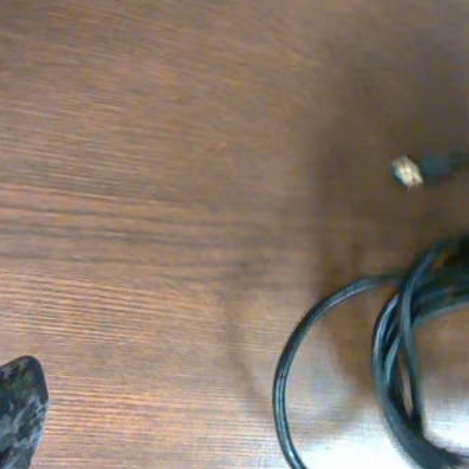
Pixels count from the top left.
How far in front of the end effector tip, along its axis, is the metal-tipped plug at (404, 168), in cm? Approximately 16.1 cm.
How far do I need to slide sideways to line up with the metal-tipped plug at (404, 168), in cm? Close to 7.2 cm to the right.
